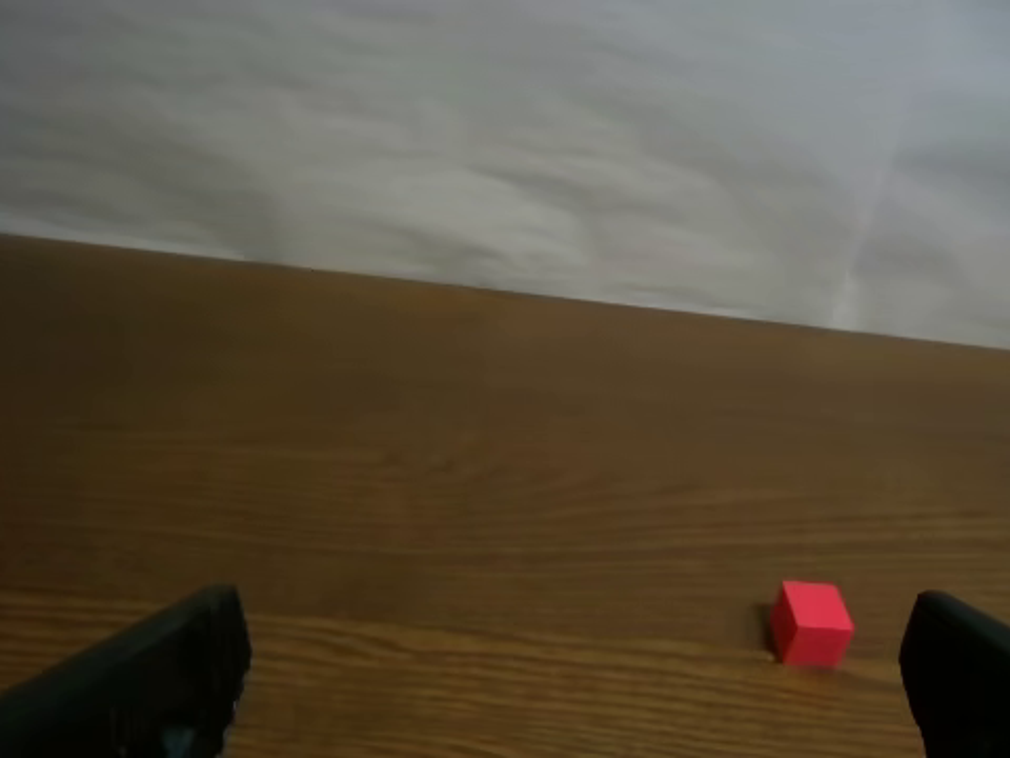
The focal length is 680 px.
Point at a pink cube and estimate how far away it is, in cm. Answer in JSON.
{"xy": [811, 620], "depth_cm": 29.9}
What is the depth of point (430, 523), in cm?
36.4
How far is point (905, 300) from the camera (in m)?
0.65
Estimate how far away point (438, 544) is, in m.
0.35
